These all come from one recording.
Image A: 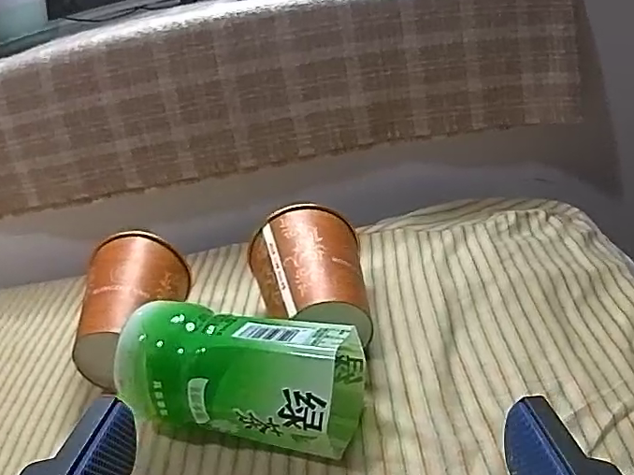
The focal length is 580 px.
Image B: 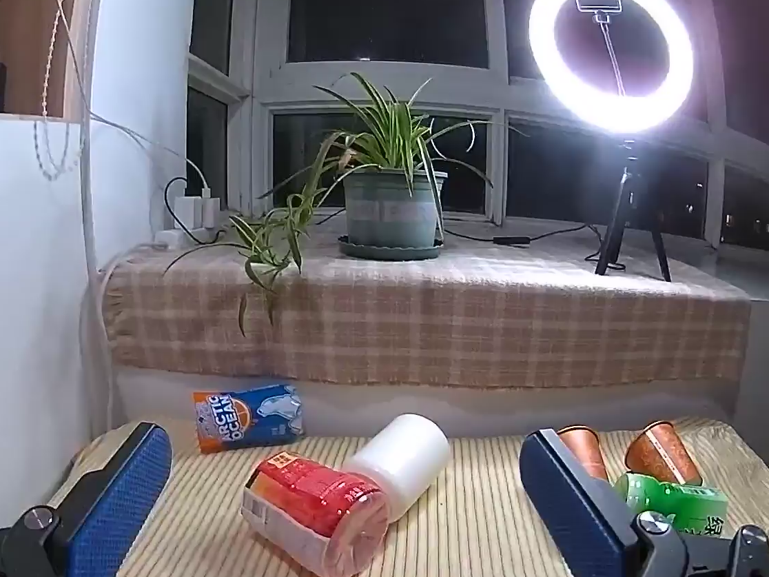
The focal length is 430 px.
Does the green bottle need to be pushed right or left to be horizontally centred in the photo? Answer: Left.
